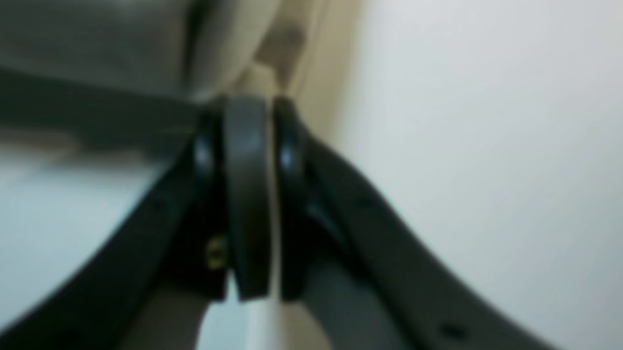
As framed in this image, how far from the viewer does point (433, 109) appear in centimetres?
13.5

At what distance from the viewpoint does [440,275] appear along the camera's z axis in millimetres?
70

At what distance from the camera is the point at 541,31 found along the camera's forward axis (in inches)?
5.46

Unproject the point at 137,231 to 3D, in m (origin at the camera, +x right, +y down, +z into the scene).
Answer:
(-0.028, 0.009, 0.076)

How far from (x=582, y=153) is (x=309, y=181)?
91 millimetres

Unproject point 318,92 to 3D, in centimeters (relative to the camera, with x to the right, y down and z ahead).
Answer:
(0.1, -2.2, 12.9)

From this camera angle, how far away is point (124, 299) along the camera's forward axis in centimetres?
6.1

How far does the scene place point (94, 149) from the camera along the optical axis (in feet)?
0.415

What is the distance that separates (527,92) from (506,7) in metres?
0.024

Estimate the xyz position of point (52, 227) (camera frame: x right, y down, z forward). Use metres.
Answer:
(-0.071, 0.015, 0.125)

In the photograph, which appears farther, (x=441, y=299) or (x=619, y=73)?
(x=619, y=73)

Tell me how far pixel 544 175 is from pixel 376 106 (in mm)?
52

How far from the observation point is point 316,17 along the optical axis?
12.7cm

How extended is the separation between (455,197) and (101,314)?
104 mm

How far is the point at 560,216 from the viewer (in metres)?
0.144

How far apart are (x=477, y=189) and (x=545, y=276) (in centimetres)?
3.3

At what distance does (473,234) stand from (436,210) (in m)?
0.013

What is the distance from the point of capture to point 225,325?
0.435ft

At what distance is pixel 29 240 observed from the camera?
12.4 centimetres

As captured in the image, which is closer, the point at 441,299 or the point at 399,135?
the point at 441,299
